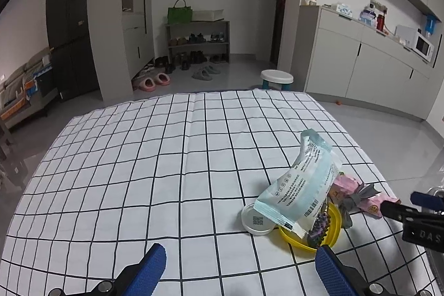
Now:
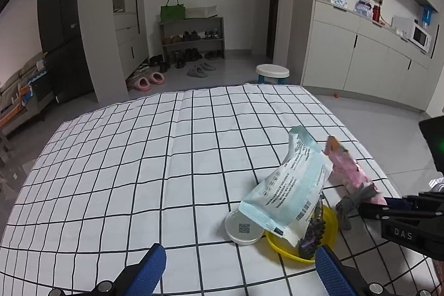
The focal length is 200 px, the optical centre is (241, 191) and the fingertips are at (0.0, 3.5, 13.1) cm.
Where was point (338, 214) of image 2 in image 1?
[341, 211]
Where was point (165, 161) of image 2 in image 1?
[182, 158]
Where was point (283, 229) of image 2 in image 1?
[293, 224]
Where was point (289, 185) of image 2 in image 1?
[299, 186]
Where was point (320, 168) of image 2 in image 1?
[328, 169]
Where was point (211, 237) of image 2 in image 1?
[228, 228]
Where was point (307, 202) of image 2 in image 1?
[314, 201]
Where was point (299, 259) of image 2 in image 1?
[308, 248]
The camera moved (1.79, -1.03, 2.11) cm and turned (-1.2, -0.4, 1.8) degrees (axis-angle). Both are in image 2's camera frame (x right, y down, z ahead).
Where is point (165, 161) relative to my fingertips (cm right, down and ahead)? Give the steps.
Same point in image 1: (182, 158)
Lens distortion: too large to triangulate
Estimated depth ≈ 26.0 cm
Right of the camera ≈ -10.4 cm
Down from the camera ≈ -4.1 cm
Offset = (right, down, depth) - fingertips = (-10.4, -4.1, 26.0) - (0.0, 3.5, 13.1) = (-10.4, -7.6, 12.9) cm
Would closing now pinch that exact spot? no
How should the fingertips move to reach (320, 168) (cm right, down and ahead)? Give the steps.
Same point in image 1: (328, 169)
Lens distortion: small
Corrected for the turn = (328, 169) rotated by (1.2, 0.4, -1.8) degrees = (329, 162)
Parallax in x = 329 - 320 = 9 px, too small to triangulate
Estimated depth ≈ 17.2 cm
Right of the camera ≈ 7.2 cm
Down from the camera ≈ -2.1 cm
Offset = (right, down, depth) - fingertips = (7.2, -2.1, 17.2) - (0.0, 3.5, 13.1) = (7.2, -5.6, 4.1) cm
Would closing now pinch that exact spot? no
